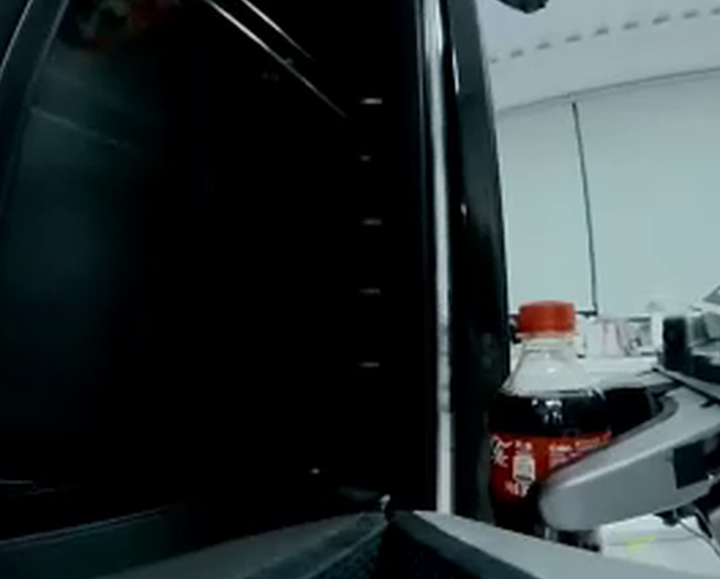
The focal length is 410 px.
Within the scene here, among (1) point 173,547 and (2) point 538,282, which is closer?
(1) point 173,547

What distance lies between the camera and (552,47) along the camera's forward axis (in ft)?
10.268

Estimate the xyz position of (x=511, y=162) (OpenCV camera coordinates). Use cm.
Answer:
(134.8, -115.4, 347.7)

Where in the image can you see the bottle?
[549,421]

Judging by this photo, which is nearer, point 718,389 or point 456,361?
point 718,389

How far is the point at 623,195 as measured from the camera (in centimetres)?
294.3

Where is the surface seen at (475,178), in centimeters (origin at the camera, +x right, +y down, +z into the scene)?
(11.3, -10.9, 38.8)

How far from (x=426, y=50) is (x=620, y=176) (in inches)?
132.13

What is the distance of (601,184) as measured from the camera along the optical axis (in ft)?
9.999

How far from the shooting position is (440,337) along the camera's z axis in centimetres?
36.2

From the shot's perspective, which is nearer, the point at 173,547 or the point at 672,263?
the point at 173,547

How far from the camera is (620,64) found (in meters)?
2.880

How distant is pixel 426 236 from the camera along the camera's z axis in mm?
375

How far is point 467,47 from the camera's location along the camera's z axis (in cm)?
41.4

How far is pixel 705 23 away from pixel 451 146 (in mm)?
3944

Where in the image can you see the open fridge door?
(200, 200)

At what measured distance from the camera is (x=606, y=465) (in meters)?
0.127

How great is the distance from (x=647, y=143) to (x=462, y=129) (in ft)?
11.507

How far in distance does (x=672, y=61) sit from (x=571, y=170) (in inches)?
51.32
